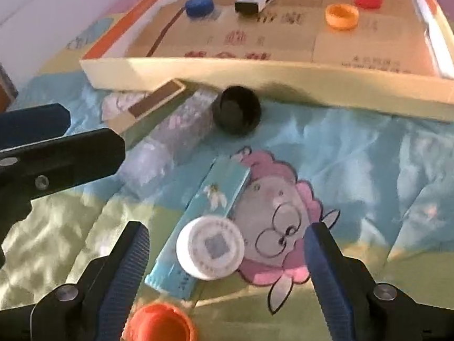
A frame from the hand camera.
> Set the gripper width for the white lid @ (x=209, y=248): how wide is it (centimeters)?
Roughly 3.1 centimeters.
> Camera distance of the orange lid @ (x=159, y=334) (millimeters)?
Looks like 128 millimeters.
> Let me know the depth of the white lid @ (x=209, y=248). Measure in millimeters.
Close to 138 millimeters.
